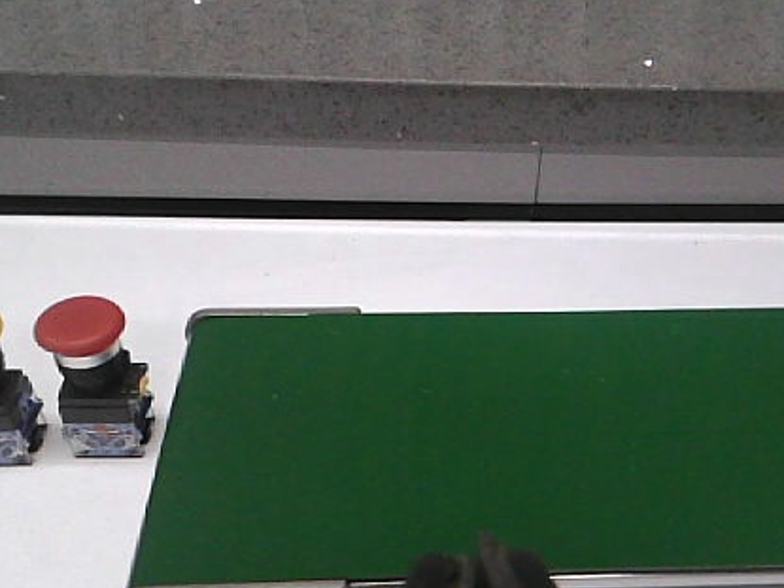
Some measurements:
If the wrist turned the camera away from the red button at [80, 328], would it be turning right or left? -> right
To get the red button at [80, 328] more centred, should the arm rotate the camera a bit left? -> yes
